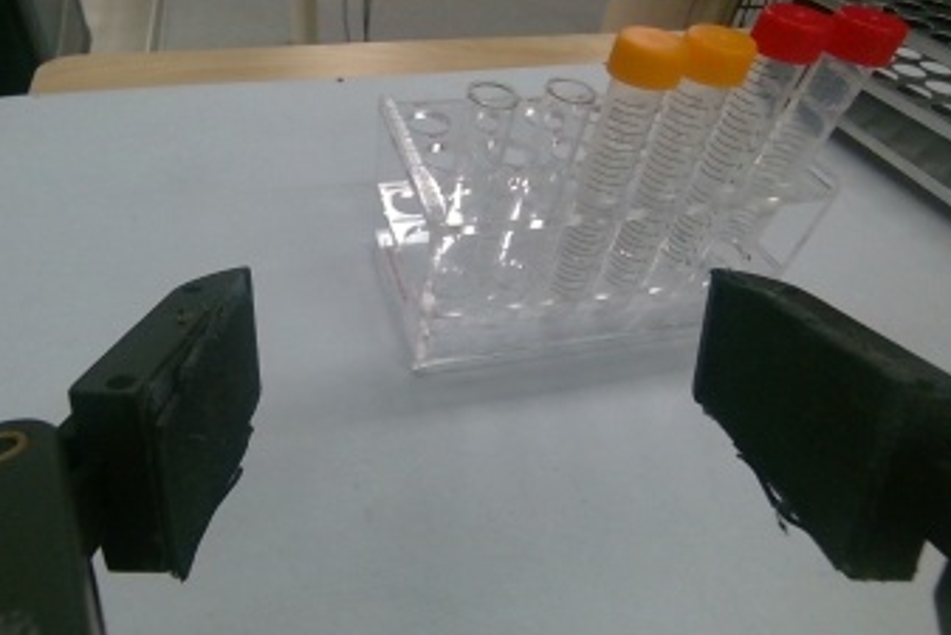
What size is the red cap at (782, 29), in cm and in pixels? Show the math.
Real size ≈ 2.0 cm
Edge pixels: (758, 22), (825, 44)
Size in pixels = √((825 - 758)² + (44 - 22)²) = 71 px
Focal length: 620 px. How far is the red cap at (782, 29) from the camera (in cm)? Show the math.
Depth = focal length × real size / size in pixels = 620 × 2.0 / 71 = 17.5 cm
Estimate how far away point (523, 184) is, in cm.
20.9
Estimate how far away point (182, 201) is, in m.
0.298
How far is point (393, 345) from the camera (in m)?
0.243
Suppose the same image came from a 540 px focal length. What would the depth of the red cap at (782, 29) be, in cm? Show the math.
Depth = focal length × real size / size in pixels = 540 × 2.0 / 71 = 15.2 cm
